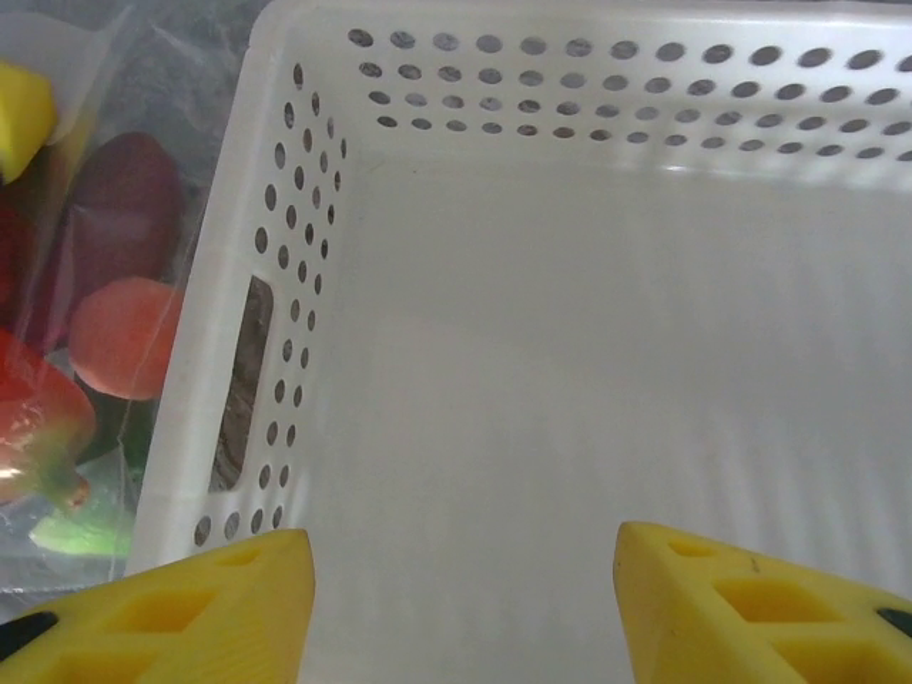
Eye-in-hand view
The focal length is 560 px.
**Where's the white basket @ <285, 214> relative to the claw, left or right?**
left

**According to the camera on the gripper, do we move up or down to point at the white basket @ <285, 214>?**
up

**What is the forward (approach-axis) distance from the jaw tips to the white basket @ <285, 214>? (in centimetres) Roughly is fine. Digits only.**
12

